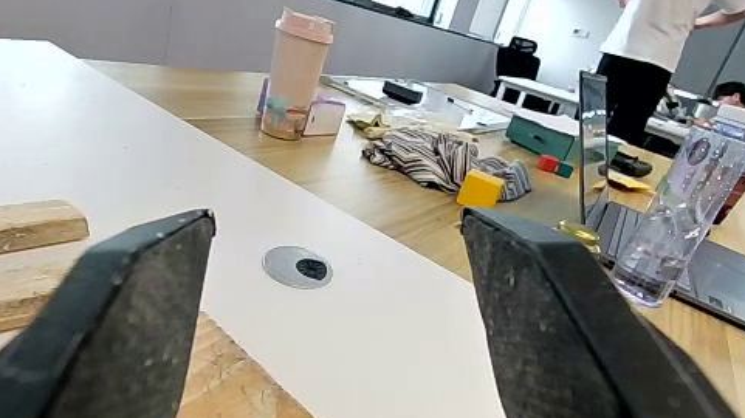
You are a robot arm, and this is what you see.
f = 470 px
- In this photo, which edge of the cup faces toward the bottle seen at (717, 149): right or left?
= right
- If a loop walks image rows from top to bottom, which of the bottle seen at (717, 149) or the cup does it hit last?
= the bottle
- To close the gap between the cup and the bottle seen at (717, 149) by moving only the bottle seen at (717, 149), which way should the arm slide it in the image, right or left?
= left
